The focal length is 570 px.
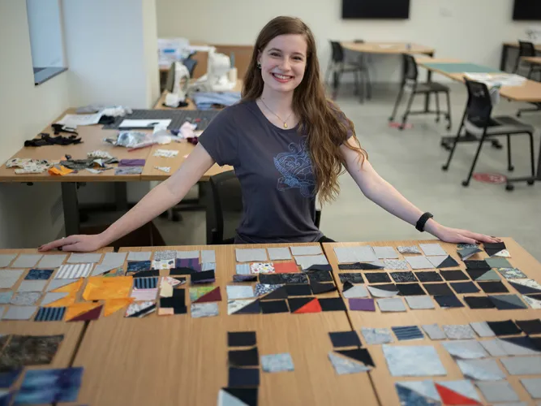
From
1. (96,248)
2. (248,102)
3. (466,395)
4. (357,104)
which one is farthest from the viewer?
(357,104)

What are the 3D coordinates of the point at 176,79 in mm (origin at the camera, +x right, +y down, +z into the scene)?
(-659, -861, 3981)

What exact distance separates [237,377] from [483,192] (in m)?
3.78

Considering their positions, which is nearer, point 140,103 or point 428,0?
point 140,103

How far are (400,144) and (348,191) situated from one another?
159cm

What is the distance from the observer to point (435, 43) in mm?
9048

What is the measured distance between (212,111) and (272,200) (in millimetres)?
1797

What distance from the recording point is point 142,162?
8.73 ft

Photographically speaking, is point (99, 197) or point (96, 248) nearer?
point (96, 248)

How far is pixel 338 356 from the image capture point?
1258 millimetres

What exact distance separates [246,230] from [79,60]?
7.08 ft

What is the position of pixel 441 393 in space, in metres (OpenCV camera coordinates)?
(0.35, 0.39, 1.15)

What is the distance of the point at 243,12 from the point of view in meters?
8.54

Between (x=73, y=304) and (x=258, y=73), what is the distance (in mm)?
1025

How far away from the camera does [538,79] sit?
8.99 meters

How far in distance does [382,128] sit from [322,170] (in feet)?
15.6

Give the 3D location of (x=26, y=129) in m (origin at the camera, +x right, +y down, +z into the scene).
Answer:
(-1.21, -0.37, 2.84)

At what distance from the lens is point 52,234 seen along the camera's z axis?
10.8 ft

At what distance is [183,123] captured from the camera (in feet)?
10.9

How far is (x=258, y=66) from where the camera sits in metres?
2.00

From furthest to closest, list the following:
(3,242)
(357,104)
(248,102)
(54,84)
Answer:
(357,104) → (54,84) → (3,242) → (248,102)

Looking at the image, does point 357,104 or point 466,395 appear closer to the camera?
point 466,395

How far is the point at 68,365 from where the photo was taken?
4.00ft
